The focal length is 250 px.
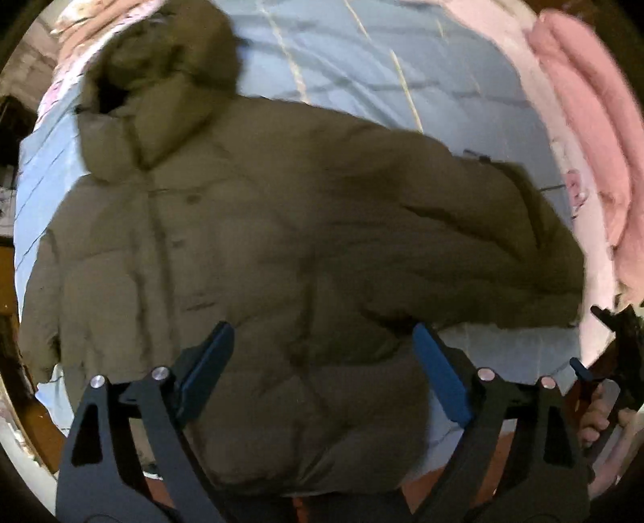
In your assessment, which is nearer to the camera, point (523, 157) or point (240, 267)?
point (240, 267)

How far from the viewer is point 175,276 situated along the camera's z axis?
0.693 feet

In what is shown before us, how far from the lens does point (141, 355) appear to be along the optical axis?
0.652ft

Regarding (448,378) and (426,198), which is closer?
(448,378)

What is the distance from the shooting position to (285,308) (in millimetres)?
202

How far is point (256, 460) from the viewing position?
168 millimetres

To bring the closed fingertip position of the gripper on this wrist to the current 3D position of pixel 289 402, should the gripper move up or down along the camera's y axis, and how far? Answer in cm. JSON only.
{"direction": "down", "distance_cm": 9.3}

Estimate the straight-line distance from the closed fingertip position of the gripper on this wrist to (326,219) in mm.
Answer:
102

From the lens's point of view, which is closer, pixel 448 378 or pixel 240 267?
pixel 448 378

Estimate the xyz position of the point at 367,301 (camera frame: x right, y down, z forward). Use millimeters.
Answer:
(38, 37, 202)

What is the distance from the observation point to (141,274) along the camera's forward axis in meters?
0.209

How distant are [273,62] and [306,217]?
0.279m

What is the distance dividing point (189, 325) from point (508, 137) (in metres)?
0.499

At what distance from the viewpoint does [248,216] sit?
8.37 inches

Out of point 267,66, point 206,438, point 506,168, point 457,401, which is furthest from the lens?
point 267,66

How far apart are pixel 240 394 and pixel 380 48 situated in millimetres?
497

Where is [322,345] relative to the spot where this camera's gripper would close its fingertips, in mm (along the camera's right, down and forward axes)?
(0, 39, 68)

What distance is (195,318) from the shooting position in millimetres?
206

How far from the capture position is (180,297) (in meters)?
0.209

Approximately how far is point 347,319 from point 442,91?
0.351m

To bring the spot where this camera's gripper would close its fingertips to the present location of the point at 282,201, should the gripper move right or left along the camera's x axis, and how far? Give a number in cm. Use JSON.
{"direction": "left", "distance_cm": 3.5}

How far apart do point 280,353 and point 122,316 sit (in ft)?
0.624

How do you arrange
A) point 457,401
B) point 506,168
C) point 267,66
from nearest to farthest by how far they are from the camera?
point 457,401, point 506,168, point 267,66

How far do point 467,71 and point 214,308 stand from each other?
1.683 ft

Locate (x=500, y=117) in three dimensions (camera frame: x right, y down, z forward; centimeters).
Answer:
(29.0, -22.7, 27.6)

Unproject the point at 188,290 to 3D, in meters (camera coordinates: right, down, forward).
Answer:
(-0.128, 0.032, 0.210)

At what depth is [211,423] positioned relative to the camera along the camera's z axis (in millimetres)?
180
